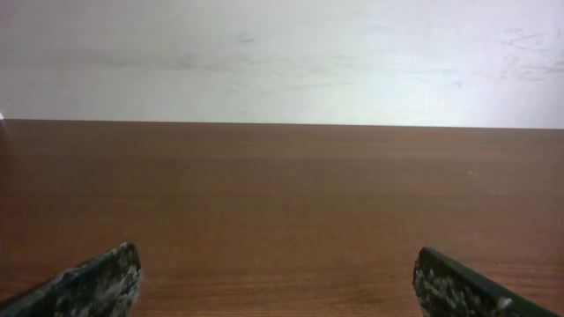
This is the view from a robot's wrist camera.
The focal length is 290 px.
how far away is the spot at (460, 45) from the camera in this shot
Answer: The depth is 56.2 cm.
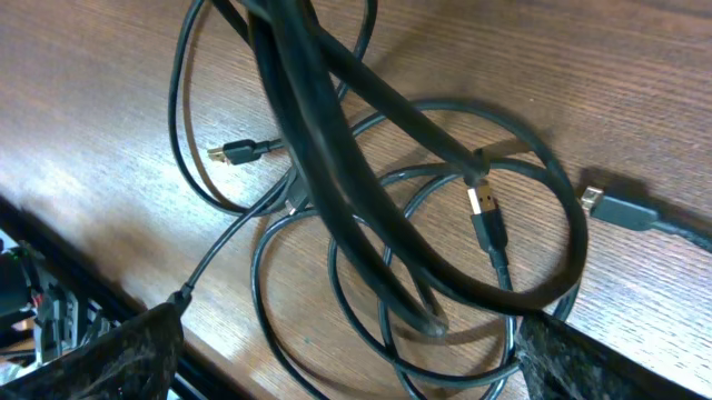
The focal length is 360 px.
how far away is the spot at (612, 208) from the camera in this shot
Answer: The depth is 15.2 cm.
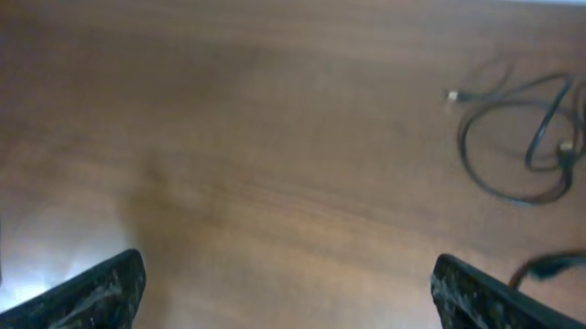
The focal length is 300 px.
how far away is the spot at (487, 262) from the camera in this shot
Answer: The depth is 39.4 cm.
